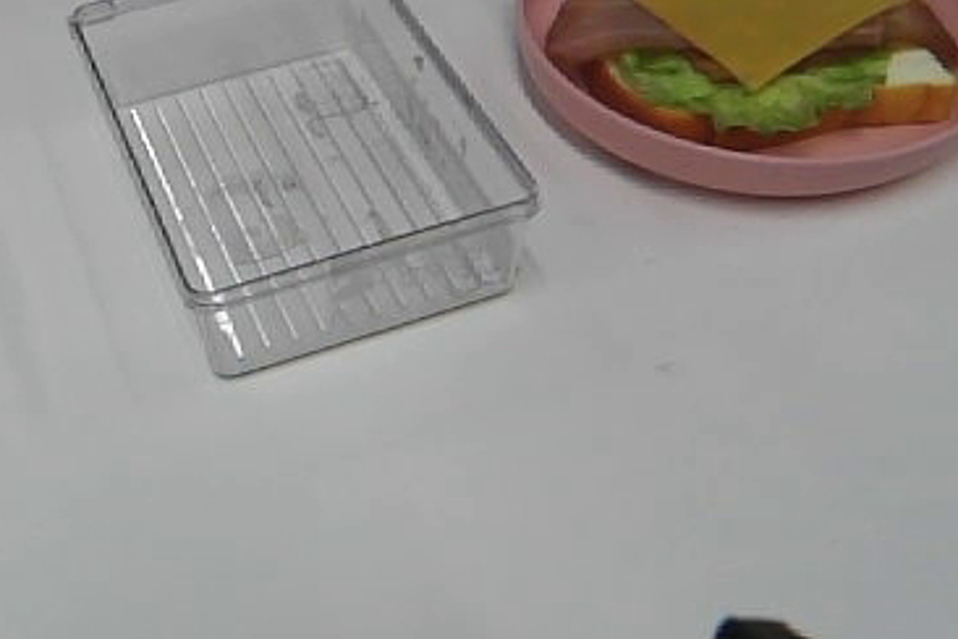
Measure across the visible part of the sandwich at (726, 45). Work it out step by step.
Real span ~ 15.4 cm
Opposite edges: (565, 71), (932, 14)
Apparent span = sqrt((932 - 565)**2 + (71 - 14)**2) = 371 px
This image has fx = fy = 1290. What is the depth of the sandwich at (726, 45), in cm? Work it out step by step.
Depth = focal length * real span / apparent span = 1290 * 15.4 / 371 = 53.5 cm
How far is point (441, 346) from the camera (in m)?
0.480
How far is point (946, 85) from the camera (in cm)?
52.4
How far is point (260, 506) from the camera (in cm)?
43.6
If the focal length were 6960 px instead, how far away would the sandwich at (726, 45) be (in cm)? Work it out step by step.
Depth = focal length * real span / apparent span = 6960 * 15.4 / 371 = 288.9 cm
